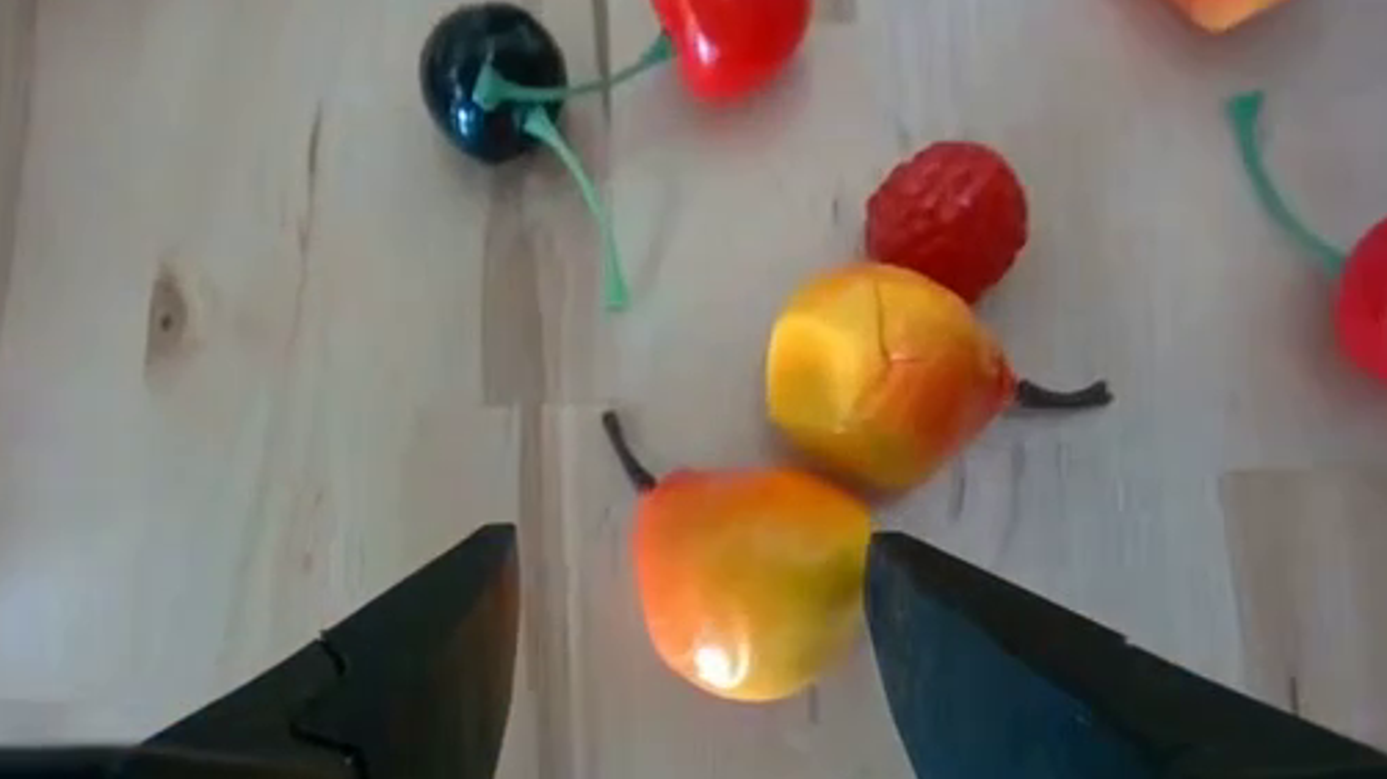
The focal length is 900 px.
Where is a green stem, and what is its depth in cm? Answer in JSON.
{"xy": [534, 122], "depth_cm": 14.4}
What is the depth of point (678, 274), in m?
0.15
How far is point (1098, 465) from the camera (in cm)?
13.1
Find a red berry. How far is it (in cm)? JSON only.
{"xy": [946, 230], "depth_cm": 12.5}
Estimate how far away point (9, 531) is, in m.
0.16
